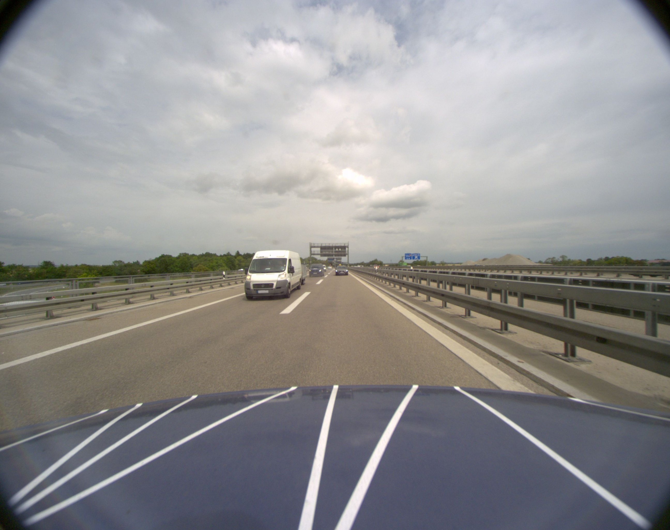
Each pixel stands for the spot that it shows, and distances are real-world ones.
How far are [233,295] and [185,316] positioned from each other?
5.94 m

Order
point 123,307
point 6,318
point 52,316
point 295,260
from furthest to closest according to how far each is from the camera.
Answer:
point 295,260, point 123,307, point 52,316, point 6,318

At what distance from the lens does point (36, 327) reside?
22.4 feet

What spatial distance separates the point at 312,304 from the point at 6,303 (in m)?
8.69

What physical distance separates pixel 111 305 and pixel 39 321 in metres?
2.84

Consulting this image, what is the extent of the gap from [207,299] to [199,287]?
90.3 inches

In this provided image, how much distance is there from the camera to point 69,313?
8591mm

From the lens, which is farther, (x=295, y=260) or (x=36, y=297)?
(x=295, y=260)

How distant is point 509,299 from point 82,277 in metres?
108

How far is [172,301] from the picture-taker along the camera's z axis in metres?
11.6

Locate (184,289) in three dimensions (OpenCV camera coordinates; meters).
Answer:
(-8.54, 1.21, 13.21)

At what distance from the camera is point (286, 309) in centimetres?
900

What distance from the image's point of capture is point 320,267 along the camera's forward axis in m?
32.4

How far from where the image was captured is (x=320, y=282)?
73.5ft

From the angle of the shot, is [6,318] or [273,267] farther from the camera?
[273,267]

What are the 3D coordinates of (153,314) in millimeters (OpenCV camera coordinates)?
(-6842, 1758, 8829)

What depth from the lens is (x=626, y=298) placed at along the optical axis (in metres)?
4.18

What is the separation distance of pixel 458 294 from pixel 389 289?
3.74 metres

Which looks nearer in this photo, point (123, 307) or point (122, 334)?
point (122, 334)

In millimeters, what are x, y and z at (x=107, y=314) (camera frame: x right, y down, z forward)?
(-8384, 1718, 8603)

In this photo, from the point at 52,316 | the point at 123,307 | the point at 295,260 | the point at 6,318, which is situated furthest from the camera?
the point at 295,260

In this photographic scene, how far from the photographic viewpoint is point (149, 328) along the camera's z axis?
676 centimetres

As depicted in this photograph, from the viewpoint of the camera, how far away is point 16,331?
641 cm
